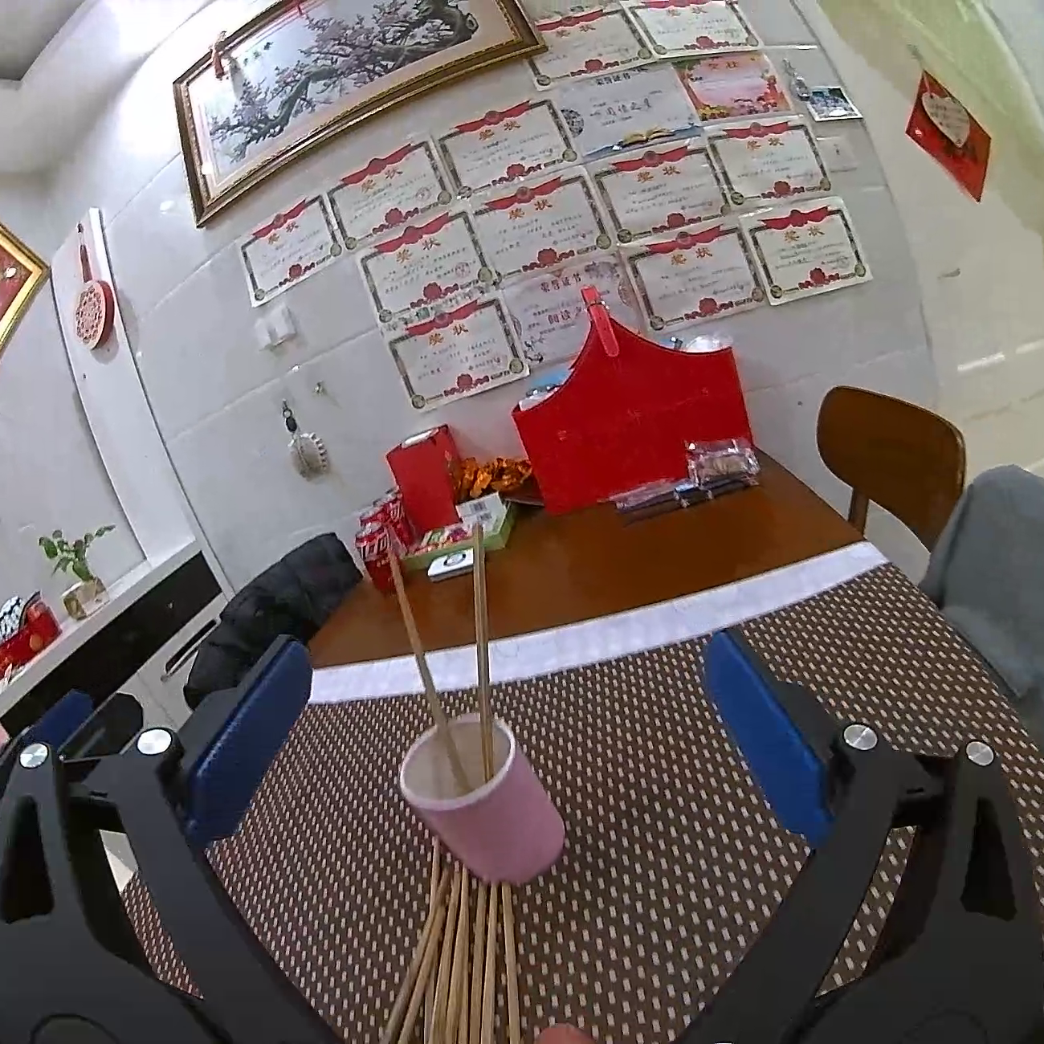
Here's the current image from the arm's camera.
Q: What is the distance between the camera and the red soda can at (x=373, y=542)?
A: 82.3 centimetres
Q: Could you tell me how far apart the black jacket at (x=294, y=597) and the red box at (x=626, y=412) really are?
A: 68.4 centimetres
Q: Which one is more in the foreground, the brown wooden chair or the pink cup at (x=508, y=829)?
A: the pink cup
